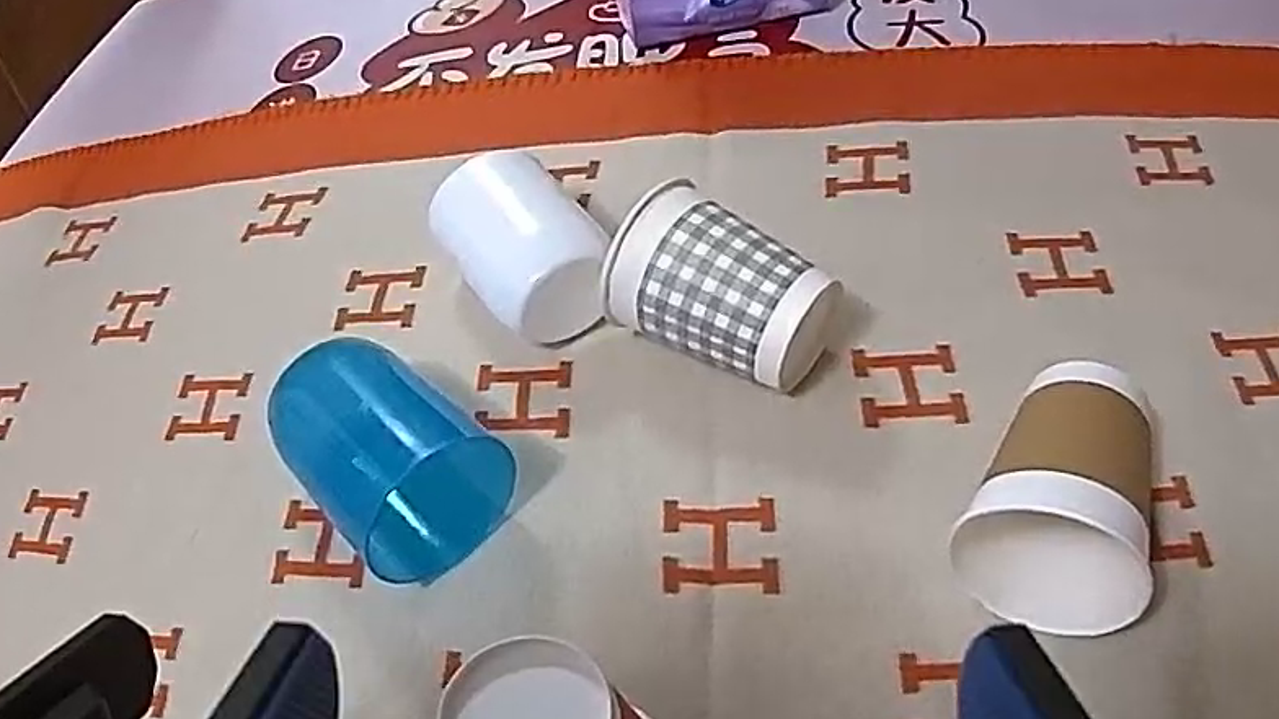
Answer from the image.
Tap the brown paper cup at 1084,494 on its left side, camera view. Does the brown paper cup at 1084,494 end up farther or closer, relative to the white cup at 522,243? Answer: farther
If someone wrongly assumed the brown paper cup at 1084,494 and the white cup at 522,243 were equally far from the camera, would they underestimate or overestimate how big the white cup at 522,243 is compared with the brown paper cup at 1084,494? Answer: underestimate
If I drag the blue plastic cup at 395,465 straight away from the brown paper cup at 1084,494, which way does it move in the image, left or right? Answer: left
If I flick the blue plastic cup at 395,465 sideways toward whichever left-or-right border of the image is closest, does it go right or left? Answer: left
